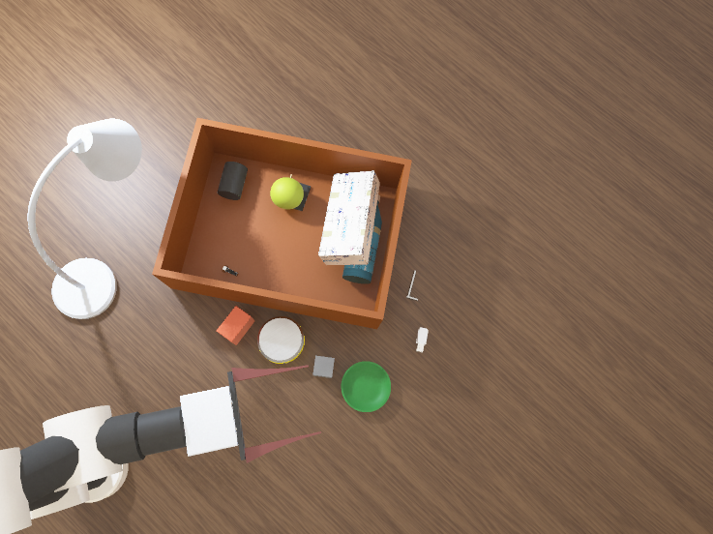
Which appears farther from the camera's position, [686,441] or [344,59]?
[344,59]

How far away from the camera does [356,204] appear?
1035 millimetres

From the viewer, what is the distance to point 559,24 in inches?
49.57

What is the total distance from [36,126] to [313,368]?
2.453ft

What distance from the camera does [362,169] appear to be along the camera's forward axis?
108.5 cm

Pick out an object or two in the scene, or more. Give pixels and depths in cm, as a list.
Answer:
- can [281,340]: 102.4 cm
- cube [323,367]: 101.6 cm
- block [235,325]: 100.6 cm
- cylinder [232,180]: 108.0 cm

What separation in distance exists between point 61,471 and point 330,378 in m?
0.494

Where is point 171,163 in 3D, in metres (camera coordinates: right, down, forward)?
(-0.372, -0.209, 1.133)

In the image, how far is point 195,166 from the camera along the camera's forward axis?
1.040 m

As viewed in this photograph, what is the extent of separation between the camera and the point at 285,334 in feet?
3.369

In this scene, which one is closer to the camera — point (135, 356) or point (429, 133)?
point (135, 356)

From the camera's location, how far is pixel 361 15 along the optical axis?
1.238 m

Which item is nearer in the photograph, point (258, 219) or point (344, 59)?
point (258, 219)

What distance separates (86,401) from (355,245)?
22.11 inches

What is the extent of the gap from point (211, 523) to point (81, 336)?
41.4cm

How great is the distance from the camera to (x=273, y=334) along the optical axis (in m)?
1.026

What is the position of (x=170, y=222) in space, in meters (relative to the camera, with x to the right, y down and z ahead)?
(-0.324, -0.076, 0.979)

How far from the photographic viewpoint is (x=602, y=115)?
120.9 cm
